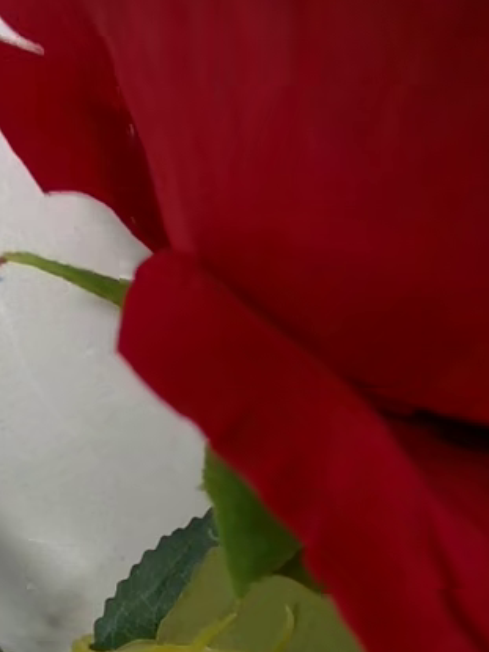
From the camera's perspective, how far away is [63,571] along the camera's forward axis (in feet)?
0.32

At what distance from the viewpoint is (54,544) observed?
0.10 metres

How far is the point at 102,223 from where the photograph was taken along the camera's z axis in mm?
87

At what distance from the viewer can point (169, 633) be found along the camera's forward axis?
0.271 ft

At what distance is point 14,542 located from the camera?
9.8 cm

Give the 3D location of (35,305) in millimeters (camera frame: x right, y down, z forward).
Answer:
(-31, -3, 90)

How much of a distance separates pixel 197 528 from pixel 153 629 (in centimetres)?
1.6

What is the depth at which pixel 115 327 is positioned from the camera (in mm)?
90

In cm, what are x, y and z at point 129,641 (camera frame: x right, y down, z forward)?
(-1.7, 4.8, 8.8)

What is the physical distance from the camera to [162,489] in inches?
3.73

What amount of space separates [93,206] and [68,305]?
0.048ft

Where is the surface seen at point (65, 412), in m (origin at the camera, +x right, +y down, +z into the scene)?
(-0.028, 0.013, 0.093)

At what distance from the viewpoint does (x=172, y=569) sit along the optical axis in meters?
0.09

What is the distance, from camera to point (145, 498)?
9.5 centimetres
